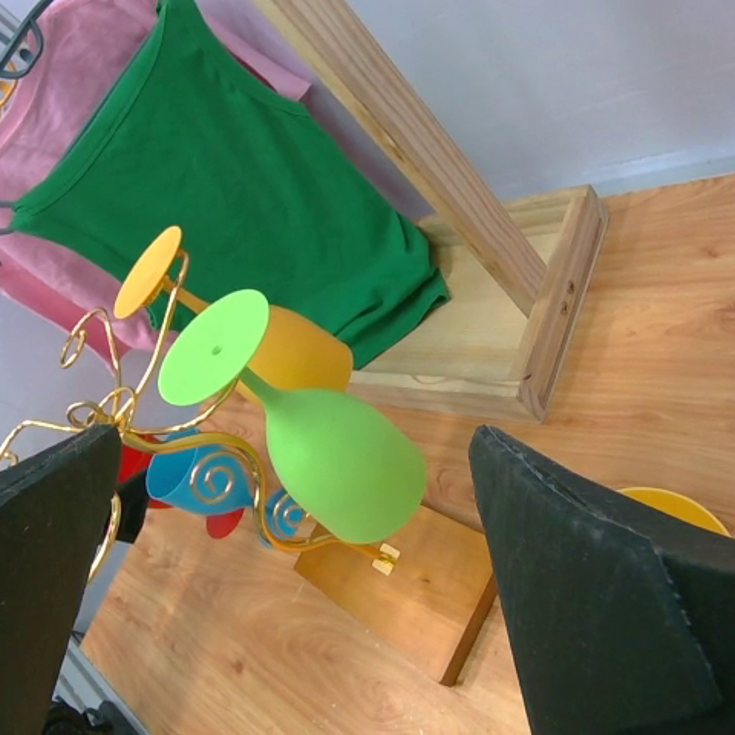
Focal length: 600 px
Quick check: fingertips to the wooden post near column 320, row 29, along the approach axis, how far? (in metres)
About 0.325 m
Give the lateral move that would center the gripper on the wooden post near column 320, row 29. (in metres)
Right 0.008 m
